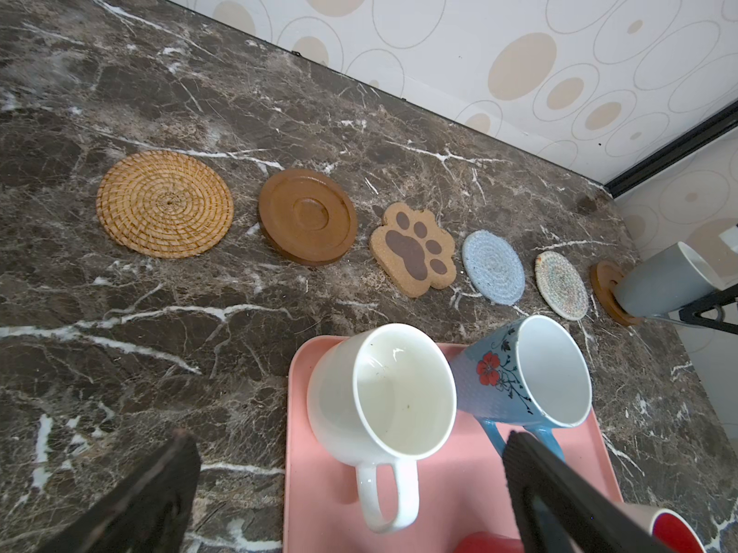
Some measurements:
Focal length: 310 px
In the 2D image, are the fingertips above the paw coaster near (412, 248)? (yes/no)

No.

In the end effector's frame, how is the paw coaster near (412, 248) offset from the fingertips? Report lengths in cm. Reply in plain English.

The gripper should go 7.7cm to the right, 5.2cm down and 28.8cm forward.

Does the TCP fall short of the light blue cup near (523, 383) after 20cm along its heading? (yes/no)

no

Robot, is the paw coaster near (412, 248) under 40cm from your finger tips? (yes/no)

yes

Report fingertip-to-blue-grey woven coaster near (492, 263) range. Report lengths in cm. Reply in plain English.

Looks like 39.2cm.

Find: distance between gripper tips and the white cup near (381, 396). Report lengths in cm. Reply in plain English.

About 20.4cm straight-line.

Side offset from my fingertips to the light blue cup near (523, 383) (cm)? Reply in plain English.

12.7cm to the right.

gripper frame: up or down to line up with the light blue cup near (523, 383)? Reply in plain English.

Go down.

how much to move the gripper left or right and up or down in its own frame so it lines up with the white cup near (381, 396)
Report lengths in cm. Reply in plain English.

The sideways and vertical offset from the gripper's axis to the white cup near (381, 396) is 3.0cm to the right and 13.5cm down.

